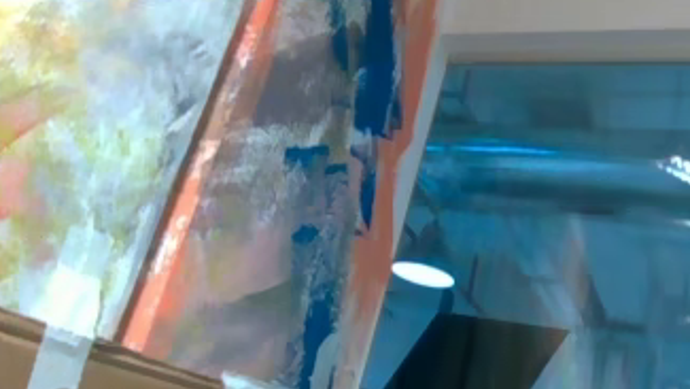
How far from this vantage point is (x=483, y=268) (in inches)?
41.09

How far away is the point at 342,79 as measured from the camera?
97.2 cm

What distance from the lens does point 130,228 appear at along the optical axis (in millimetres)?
674

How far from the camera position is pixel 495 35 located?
1185 mm

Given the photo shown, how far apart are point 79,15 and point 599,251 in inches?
28.62

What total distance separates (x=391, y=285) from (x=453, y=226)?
0.137 meters

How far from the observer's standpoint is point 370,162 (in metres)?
1.050

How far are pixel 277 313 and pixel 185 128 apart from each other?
26.6 centimetres

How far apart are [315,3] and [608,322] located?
0.583m

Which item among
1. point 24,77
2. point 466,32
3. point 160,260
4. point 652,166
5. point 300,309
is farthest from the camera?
point 466,32

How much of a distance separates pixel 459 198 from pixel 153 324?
1.878 ft

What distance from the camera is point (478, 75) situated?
1.209m

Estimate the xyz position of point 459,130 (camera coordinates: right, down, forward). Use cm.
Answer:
(19.8, -10.8, 117.4)

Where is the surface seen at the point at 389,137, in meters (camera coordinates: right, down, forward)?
(0.073, -0.088, 1.091)

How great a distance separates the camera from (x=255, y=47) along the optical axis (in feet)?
2.682

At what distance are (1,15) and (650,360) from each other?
2.683 ft

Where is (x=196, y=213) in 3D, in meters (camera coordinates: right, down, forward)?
(-0.152, 0.021, 0.746)

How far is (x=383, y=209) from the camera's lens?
108.7cm

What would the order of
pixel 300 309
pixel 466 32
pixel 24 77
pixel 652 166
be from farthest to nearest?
pixel 466 32 > pixel 652 166 > pixel 300 309 > pixel 24 77

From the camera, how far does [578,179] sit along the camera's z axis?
1.039 m

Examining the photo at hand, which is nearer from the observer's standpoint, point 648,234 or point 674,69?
point 648,234

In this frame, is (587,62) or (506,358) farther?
(587,62)
